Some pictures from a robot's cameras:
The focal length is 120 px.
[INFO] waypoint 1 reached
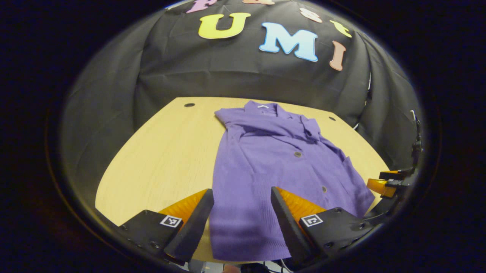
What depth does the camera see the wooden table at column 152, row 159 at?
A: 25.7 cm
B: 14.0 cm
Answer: A: 25.7 cm
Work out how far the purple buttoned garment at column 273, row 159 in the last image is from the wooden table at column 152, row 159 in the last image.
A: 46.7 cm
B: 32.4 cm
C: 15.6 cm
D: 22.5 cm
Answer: B: 32.4 cm
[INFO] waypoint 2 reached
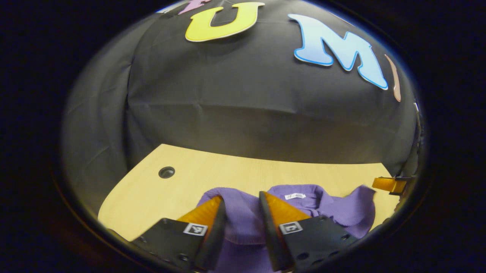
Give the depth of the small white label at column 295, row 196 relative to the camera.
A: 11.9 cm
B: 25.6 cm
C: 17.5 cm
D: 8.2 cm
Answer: B: 25.6 cm
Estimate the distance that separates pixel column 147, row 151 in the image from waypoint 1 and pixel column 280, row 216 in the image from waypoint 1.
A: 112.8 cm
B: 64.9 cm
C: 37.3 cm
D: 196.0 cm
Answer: C: 37.3 cm
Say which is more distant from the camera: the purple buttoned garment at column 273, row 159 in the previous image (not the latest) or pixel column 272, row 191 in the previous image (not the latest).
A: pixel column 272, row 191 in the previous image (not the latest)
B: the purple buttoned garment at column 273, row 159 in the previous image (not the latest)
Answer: B: the purple buttoned garment at column 273, row 159 in the previous image (not the latest)
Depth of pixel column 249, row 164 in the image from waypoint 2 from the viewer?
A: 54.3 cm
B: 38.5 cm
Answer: B: 38.5 cm
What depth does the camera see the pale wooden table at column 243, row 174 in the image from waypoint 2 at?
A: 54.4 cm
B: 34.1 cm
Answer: B: 34.1 cm
